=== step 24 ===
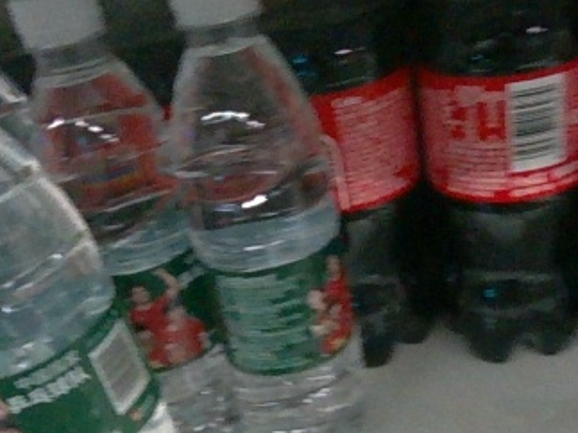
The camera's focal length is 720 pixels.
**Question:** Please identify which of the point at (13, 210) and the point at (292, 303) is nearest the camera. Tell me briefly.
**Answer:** The point at (13, 210) is closer to the camera.

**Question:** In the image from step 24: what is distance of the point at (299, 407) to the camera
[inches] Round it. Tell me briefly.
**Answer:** Close to 12 inches.

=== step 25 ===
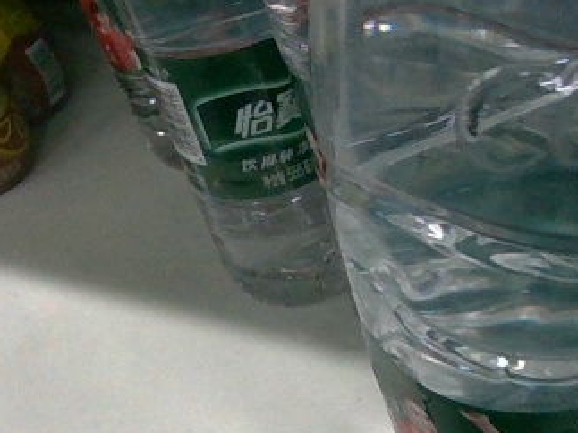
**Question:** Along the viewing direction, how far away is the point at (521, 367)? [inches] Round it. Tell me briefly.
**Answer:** Looks like 4 inches.

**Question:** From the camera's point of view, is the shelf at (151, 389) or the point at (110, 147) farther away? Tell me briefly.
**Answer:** The point at (110, 147) sits farther back.

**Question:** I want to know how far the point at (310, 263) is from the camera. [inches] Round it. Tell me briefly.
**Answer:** That's 11 inches.

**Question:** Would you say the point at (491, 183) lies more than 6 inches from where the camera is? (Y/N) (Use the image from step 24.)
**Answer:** Y

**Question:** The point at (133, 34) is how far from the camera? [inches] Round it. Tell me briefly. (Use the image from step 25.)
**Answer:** Its depth is about 9 inches.

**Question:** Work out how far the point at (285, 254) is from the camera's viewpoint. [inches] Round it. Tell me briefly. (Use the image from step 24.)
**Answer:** The camera is 11 inches from the point at (285, 254).

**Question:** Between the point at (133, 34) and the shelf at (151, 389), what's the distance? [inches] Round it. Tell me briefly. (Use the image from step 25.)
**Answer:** It comes to 5 inches.

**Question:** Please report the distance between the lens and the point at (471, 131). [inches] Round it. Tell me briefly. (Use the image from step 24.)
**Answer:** Somewhere near 12 inches.

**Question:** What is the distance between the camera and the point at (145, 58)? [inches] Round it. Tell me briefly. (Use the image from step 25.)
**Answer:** Approximately 9 inches.

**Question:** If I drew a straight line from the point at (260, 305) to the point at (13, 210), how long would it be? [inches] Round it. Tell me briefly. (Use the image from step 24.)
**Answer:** Around 4 inches, point to point.

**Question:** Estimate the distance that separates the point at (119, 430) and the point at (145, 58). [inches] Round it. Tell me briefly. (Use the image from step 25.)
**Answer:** Somewhere around 5 inches.

